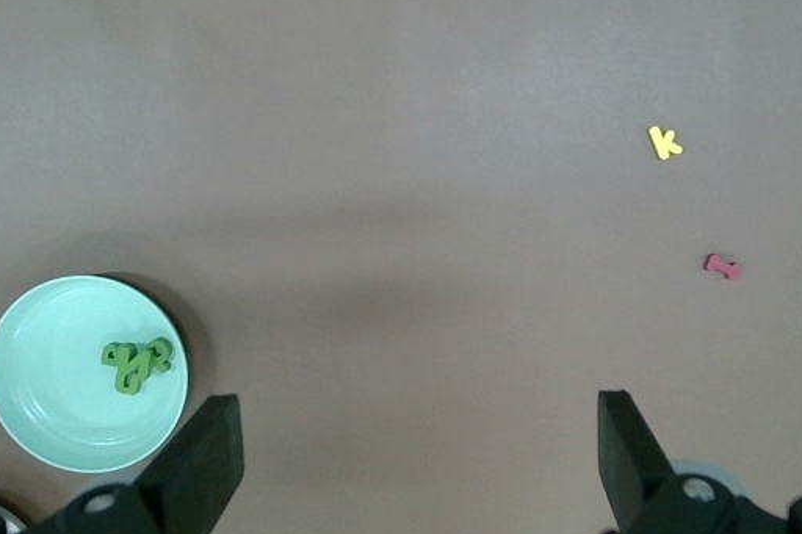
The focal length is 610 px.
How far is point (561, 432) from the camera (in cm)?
61.6
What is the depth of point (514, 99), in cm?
59.1
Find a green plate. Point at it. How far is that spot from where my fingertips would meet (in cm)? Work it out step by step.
Where the fingertips would meet: at (420, 401), depth ≈ 16.4 cm
Green plate: at (58, 404), depth ≈ 61.4 cm
Forward = object depth - fingertip depth = 61.4 - 16.4 = 45.0 cm
Right of the fingertips ≈ -40.0 cm
Down from the fingertips ≈ 16.9 cm
Distance = sqrt(forward^2 + right^2 + down^2) = sqrt(45.0^2 + (-40.0)^2 + 16.9^2) = 62.5 cm
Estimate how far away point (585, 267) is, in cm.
60.2
